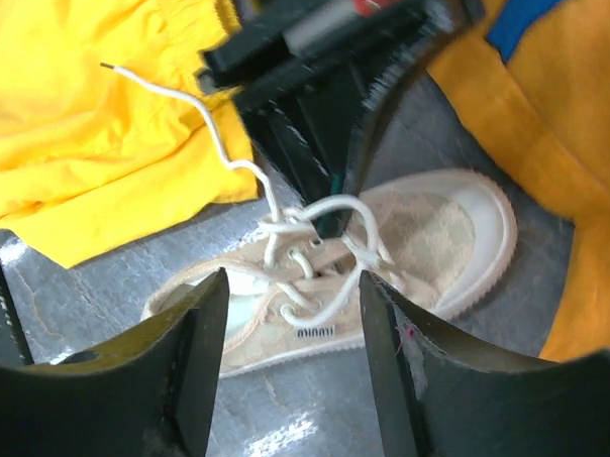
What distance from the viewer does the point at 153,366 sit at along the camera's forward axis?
0.073 meters

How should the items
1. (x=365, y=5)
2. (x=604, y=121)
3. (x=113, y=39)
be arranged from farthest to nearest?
(x=113, y=39)
(x=604, y=121)
(x=365, y=5)

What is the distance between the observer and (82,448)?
5.5 centimetres

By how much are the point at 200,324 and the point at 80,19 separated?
1.211 ft

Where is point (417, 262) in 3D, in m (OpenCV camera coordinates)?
(0.070, 0.021, 0.247)

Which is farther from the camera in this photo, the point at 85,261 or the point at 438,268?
the point at 85,261

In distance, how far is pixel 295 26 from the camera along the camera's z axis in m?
0.135

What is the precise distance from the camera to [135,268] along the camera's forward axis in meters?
0.317

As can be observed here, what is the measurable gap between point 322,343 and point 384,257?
2.39 inches

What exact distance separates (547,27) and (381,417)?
20.6cm

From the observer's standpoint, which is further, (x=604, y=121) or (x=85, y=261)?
(x=85, y=261)

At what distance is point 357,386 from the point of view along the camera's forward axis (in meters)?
0.274

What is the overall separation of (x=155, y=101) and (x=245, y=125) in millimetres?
167

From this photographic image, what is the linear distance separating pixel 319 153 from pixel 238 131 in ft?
0.477

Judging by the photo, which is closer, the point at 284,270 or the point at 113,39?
the point at 284,270

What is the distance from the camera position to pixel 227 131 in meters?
0.309

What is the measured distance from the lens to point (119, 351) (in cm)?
7.9

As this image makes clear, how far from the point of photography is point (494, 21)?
0.232 metres

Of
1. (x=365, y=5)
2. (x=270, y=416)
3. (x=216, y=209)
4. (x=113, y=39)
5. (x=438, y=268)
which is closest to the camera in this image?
(x=365, y=5)

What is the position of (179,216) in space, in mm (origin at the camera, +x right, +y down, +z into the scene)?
(-98, -9, 305)

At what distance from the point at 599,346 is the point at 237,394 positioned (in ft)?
0.747

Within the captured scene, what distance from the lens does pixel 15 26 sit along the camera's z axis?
36.2cm

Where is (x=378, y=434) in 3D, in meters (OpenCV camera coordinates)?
(0.050, 0.139, 0.266)
